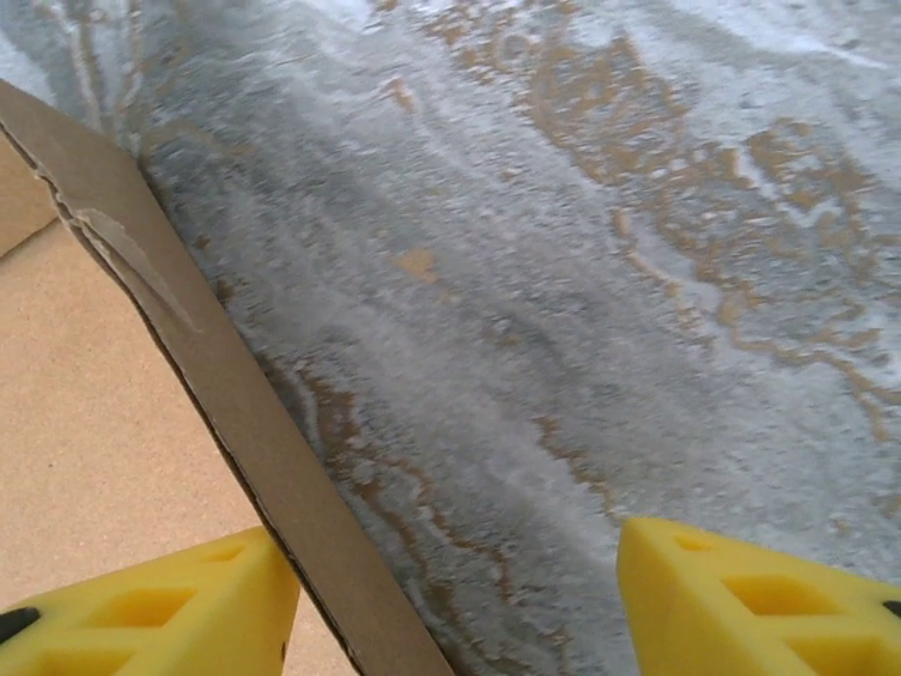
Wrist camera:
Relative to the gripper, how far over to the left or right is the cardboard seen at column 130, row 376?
Something like 8.1 centimeters to the left.

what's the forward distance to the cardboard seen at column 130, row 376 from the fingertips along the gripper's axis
5.0 centimeters or so.

